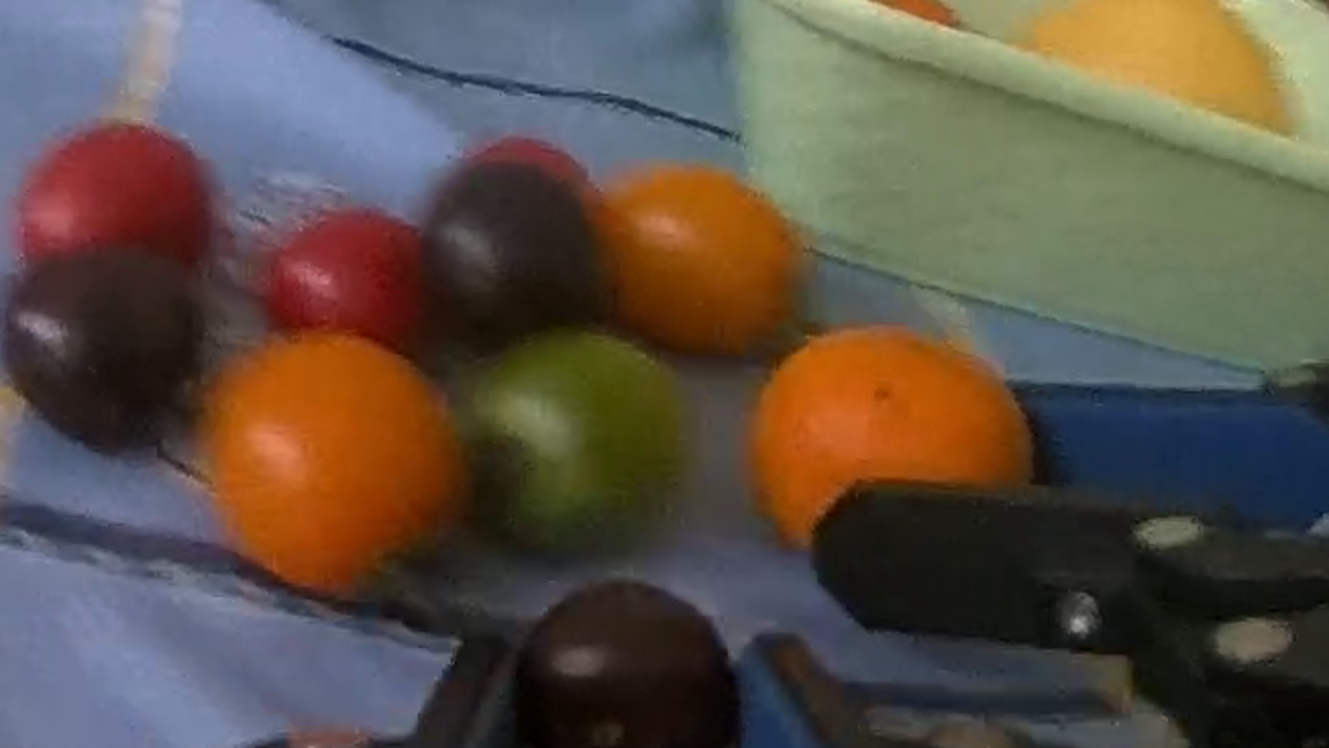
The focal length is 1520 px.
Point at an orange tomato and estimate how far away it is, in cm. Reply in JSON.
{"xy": [710, 268], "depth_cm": 23.4}
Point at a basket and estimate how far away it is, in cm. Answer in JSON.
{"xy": [946, 157], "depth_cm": 26.7}
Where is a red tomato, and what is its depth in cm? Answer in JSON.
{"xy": [121, 184], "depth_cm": 20.3}
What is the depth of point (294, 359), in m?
0.178
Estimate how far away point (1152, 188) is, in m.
0.265
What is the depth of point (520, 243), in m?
0.198
